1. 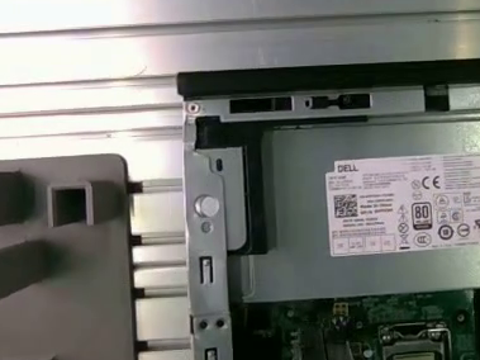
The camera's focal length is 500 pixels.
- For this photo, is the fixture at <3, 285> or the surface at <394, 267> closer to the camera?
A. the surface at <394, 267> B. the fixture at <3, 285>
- A
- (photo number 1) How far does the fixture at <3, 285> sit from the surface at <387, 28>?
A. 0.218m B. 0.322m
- B
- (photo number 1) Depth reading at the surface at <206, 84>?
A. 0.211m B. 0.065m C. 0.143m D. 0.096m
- A
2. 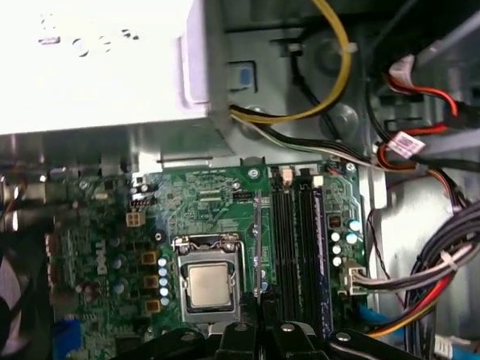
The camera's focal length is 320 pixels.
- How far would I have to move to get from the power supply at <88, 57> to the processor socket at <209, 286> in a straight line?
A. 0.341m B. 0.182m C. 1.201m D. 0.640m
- B
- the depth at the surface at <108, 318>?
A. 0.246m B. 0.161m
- A
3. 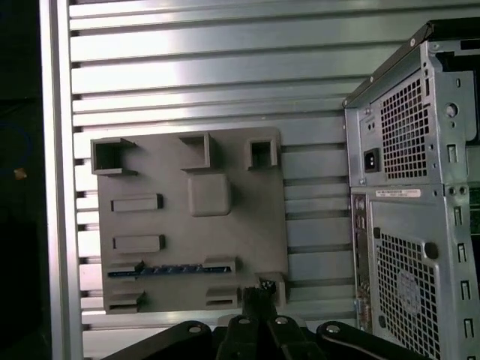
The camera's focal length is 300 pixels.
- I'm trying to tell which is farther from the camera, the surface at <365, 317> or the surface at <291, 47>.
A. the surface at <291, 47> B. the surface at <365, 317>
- A
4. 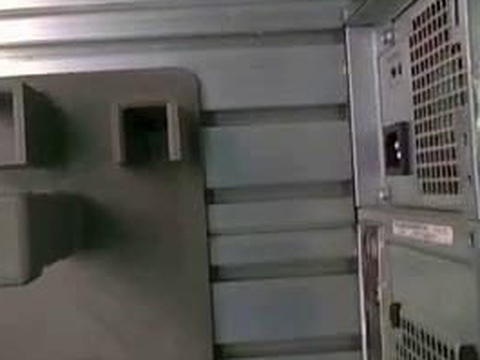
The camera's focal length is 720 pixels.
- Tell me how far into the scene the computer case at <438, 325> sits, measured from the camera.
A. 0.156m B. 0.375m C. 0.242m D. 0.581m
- C
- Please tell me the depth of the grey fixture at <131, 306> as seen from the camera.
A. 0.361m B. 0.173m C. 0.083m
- A
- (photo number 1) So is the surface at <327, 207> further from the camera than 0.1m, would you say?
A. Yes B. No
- A
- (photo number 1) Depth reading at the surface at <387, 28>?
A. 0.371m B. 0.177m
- A
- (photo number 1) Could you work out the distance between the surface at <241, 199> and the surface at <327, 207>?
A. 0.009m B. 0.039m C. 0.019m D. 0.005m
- B
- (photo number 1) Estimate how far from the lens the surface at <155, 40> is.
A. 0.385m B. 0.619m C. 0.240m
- A
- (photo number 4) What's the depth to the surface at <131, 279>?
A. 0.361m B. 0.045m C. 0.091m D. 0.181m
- A
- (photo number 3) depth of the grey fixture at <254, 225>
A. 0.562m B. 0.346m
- B
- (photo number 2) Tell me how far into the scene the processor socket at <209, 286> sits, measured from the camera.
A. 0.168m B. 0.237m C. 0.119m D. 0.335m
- B
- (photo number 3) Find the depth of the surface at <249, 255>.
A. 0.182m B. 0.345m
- B
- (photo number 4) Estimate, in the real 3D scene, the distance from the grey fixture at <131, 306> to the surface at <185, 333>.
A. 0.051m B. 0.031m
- B
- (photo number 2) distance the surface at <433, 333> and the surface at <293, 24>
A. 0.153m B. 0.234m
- B
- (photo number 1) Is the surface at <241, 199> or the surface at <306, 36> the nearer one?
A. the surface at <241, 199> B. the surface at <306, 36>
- A
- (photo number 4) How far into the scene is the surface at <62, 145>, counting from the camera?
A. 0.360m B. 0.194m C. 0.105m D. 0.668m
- A
